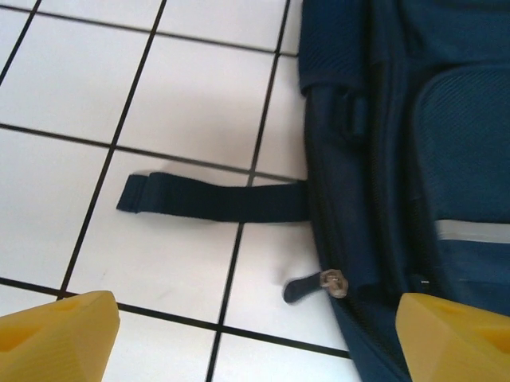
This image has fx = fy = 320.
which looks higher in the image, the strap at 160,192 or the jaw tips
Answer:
In the image, the strap at 160,192 appears higher than the jaw tips.
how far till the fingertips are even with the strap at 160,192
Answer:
Roughly 10.5 cm ahead of the tips.
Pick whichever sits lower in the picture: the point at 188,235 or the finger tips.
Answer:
The finger tips are lower in the picture.
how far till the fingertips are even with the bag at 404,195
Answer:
Roughly 7.9 cm ahead of the tips.
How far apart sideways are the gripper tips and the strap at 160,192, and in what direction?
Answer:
Should be 5.9 cm to the left.
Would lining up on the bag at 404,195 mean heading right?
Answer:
Yes
